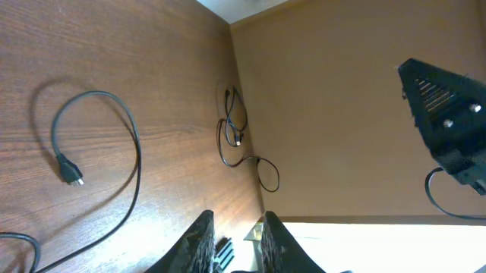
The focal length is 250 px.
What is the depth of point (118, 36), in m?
0.479
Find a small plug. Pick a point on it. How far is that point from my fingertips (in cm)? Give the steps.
Where the fingertips would meet: pixel (241, 224), depth ≈ 9.5 cm
Small plug: pixel (71, 174), depth ≈ 35.7 cm
Forward = object depth − fingertip depth = 35.7 − 9.5 = 26.2 cm
Right of the fingertips ≈ -25.0 cm
Down from the fingertips ≈ 2.2 cm
Distance = √(forward² + right² + down²) = √(26.2² + (-25.0)² + 2.2²) = 36.3 cm
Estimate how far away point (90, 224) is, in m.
0.373
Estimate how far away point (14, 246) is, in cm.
28.9
